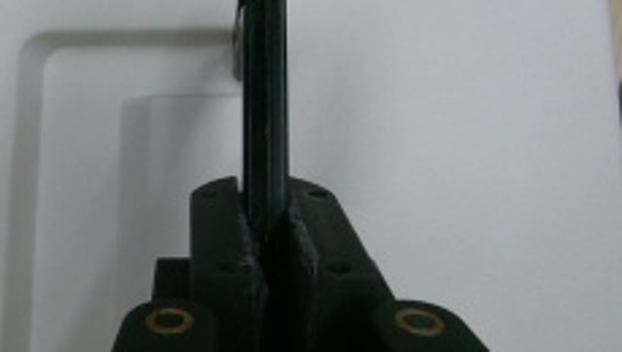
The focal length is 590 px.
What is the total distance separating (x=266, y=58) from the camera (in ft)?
0.349

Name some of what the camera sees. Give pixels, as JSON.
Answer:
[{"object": "white lid", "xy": [444, 106]}]

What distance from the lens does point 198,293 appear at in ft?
0.256

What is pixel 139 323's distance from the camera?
71mm

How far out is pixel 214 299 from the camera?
3.09 inches

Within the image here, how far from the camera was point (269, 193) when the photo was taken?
10.3 centimetres

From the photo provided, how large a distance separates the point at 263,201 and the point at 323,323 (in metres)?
0.029

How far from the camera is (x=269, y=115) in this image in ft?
0.344

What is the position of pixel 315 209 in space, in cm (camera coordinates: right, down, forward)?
(0.0, 0.6, 10.1)

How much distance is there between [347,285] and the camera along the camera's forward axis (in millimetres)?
81

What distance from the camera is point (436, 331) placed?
0.076m

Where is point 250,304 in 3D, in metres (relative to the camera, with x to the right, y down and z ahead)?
(-0.008, 0.018, 0.080)
